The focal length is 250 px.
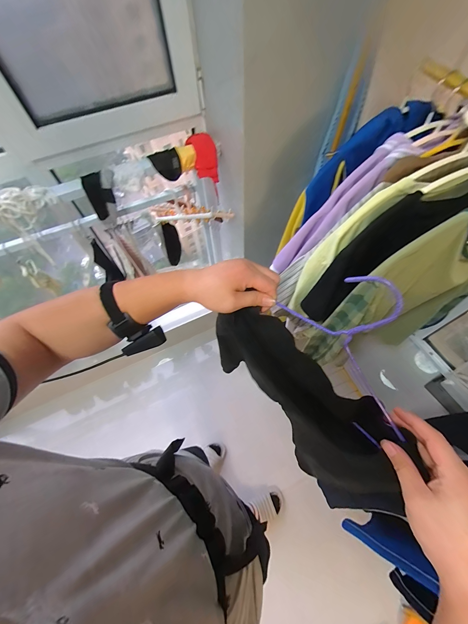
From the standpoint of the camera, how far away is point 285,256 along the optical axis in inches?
27.43

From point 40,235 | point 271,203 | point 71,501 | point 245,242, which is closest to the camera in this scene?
point 71,501

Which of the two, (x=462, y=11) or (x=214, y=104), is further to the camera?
(x=214, y=104)

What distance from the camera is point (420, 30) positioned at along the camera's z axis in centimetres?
63.4

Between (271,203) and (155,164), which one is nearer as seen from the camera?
(155,164)

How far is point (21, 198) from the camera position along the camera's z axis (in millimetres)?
713

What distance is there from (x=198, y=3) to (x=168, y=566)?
112.8 cm

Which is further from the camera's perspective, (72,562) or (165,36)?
(165,36)

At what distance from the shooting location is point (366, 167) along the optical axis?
0.52m

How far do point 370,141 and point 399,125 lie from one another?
0.222ft

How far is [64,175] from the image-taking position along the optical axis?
849mm

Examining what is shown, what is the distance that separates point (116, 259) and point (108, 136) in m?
0.43

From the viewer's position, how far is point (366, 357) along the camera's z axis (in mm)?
1604

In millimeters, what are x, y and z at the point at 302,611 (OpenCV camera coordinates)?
(307, 1343, 1142)

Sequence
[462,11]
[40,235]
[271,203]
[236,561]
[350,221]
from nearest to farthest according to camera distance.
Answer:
[236,561] < [350,221] < [462,11] < [40,235] < [271,203]

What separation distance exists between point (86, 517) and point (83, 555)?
0.04 meters

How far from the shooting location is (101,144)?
78.1 centimetres

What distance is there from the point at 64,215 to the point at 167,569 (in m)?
0.92

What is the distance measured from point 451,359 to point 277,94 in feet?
5.78

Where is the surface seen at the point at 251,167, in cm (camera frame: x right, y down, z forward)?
(5.6, -48.0, 84.4)

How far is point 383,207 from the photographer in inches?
19.13

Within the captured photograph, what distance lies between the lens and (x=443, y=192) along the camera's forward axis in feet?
1.67

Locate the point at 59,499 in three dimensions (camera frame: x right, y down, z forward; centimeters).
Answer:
(-16.2, 17.4, 23.8)
